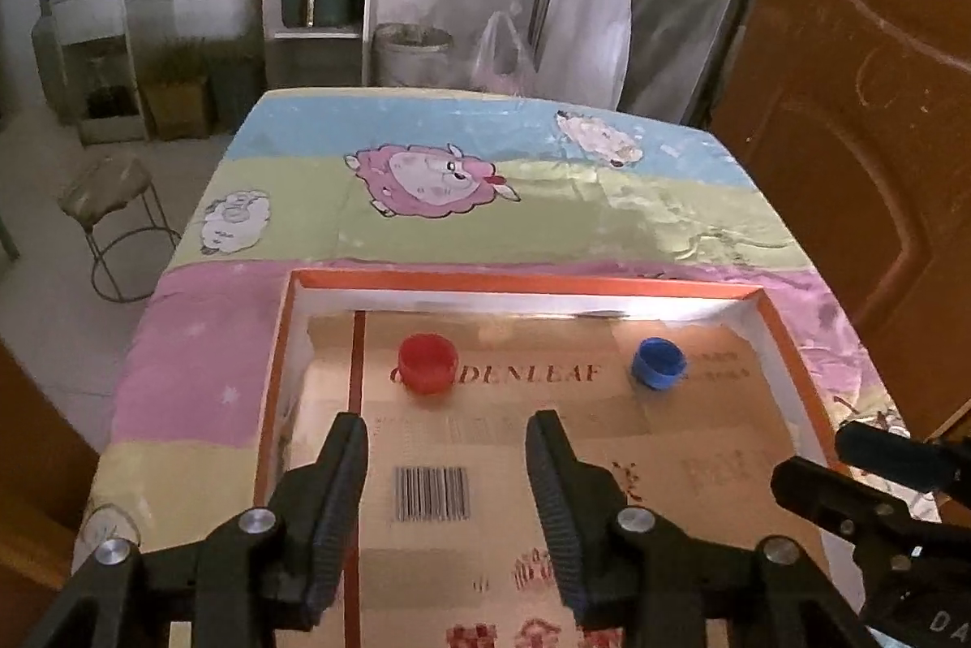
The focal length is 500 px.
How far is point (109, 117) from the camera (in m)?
1.467
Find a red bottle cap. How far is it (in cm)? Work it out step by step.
Location: (426, 357)
Edges: (428, 334), (428, 394)
Apparent size = 394 − 334 = 60 px
Physical size ≈ 3.1 cm
Distance = focal length × physical size / apparent size = 500 × 3.1 / 60 = 25.8 cm
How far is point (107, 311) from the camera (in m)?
1.021
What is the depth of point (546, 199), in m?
0.380
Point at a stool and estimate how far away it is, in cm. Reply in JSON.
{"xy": [111, 181], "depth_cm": 94.5}
